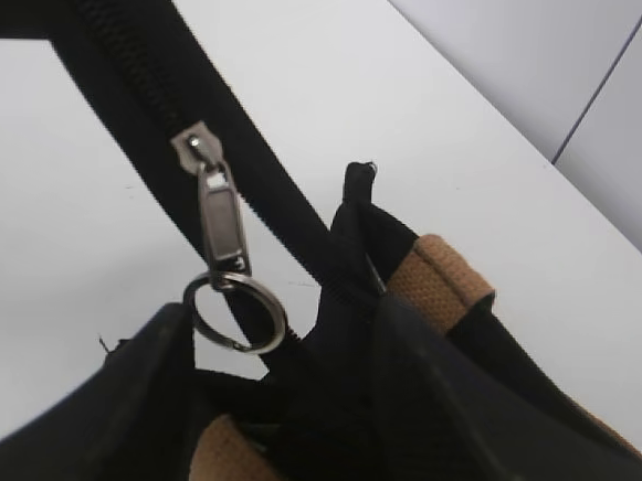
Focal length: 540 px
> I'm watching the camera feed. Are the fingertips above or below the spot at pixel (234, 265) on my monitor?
below
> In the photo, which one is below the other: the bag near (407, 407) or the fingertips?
the bag near (407, 407)
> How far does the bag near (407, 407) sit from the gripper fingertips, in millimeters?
33 mm
